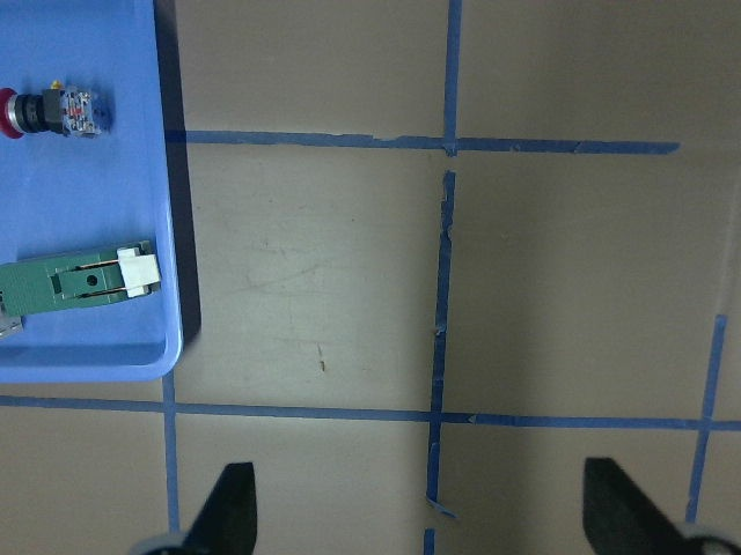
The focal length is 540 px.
Should the hand be moved left or right to match up with the red cap? Left.
Could you estimate how far the red cap is from the camera in mm? 411 millimetres.
